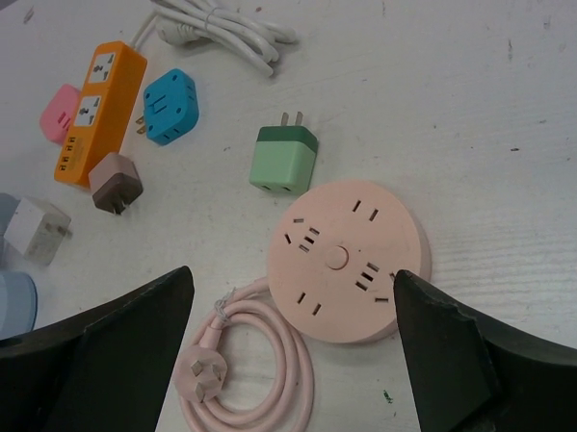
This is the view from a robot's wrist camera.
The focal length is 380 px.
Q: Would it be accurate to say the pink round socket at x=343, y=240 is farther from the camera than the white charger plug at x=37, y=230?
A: no
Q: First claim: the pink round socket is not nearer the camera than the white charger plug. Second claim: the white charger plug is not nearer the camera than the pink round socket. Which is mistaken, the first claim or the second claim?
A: the first claim
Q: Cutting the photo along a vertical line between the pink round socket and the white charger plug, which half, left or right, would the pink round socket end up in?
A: right
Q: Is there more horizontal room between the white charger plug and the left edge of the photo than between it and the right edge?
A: no
